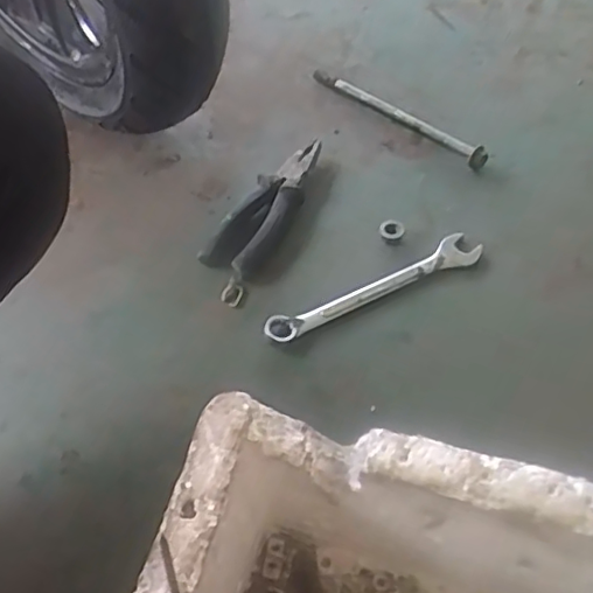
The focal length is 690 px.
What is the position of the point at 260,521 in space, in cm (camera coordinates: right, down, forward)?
(-2.1, 12.9, 39.6)

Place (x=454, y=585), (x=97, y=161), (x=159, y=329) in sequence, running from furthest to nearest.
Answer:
(x=97, y=161) → (x=159, y=329) → (x=454, y=585)

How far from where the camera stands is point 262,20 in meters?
0.869

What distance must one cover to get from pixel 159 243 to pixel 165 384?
0.492ft

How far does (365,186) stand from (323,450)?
14.07 inches

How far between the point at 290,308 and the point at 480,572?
0.258 meters

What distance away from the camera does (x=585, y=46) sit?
75.2cm

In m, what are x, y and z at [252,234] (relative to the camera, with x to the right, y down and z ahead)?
(-0.039, -0.056, 0.615)

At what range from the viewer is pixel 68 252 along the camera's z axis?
2.096ft

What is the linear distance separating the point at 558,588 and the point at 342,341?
9.88 inches

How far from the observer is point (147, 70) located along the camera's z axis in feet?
1.735

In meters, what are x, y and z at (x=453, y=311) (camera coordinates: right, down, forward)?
(0.129, 0.012, 0.567)

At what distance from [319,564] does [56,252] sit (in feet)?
1.266

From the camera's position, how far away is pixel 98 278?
0.620m

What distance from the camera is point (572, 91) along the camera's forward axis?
28.16 inches

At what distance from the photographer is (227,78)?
775mm

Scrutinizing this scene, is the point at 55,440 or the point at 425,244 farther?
the point at 425,244

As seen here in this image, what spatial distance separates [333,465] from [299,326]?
20.8 centimetres

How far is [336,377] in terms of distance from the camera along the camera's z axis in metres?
0.545

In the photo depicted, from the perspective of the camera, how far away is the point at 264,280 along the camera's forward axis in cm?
58.2

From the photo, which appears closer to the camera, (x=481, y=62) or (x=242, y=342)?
(x=242, y=342)

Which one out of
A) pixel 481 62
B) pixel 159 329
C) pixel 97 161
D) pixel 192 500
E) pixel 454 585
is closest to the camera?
pixel 192 500

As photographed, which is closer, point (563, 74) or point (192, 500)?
point (192, 500)
